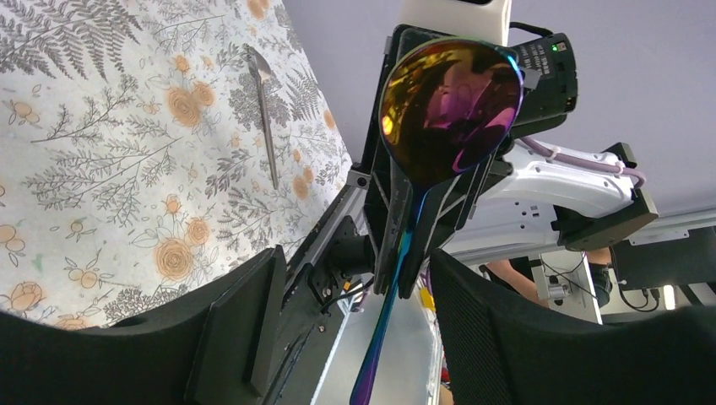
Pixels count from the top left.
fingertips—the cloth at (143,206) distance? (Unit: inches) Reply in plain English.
Distance from the claw tips to the cloth at (143,206) is estimated at 10.6 in.
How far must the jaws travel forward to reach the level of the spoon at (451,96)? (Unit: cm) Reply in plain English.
To be level with the spoon at (451,96), the gripper must still advance 0.6 cm.
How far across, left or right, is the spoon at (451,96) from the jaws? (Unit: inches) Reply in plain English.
In the left-right direction, the spoon at (451,96) is displaced from the claw by 1.1 in to the right.
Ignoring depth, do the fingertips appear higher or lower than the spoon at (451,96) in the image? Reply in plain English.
The fingertips are lower in the image.
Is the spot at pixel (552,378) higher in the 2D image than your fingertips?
No.
